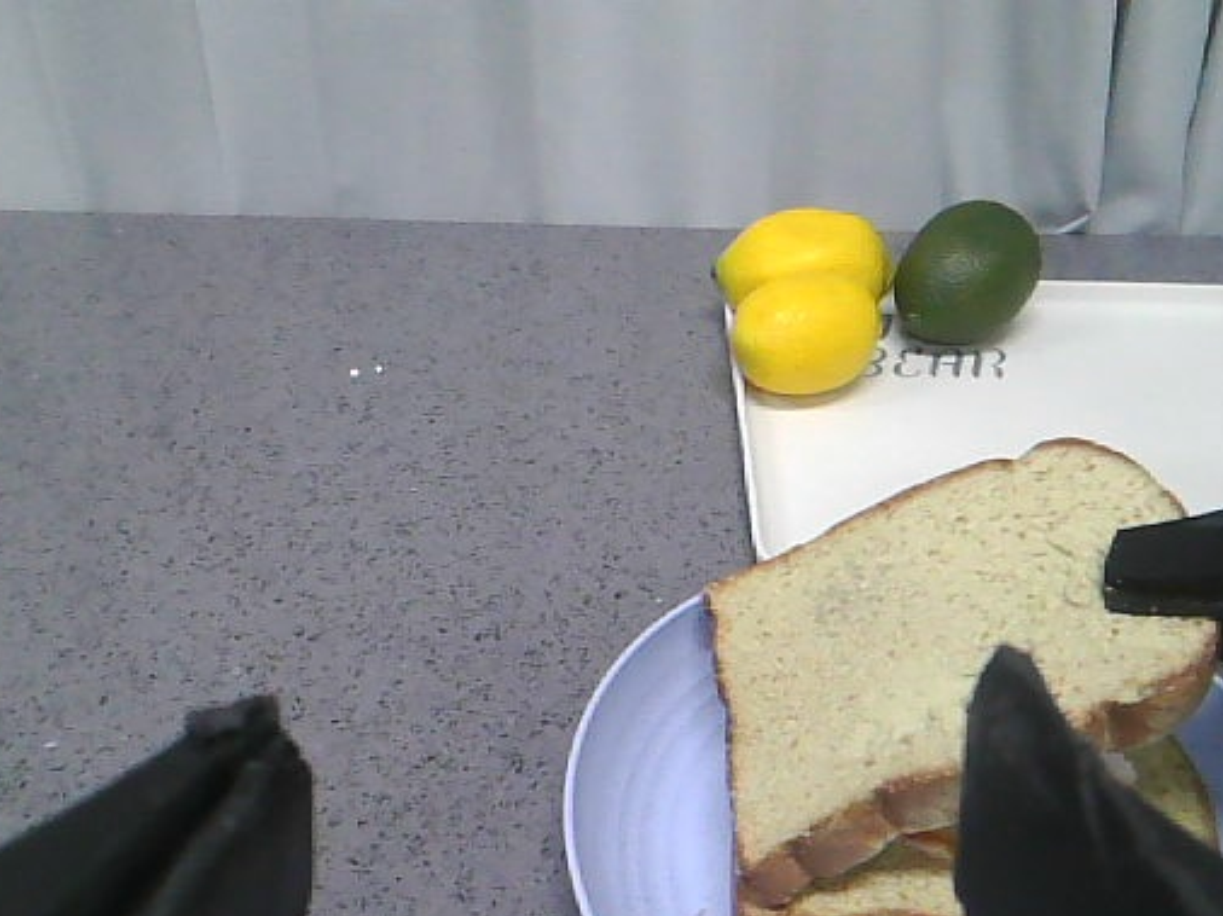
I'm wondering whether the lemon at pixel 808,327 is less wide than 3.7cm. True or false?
false
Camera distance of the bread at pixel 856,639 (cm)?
That's 35cm.
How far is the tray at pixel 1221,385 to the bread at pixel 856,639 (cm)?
Looks like 35cm.
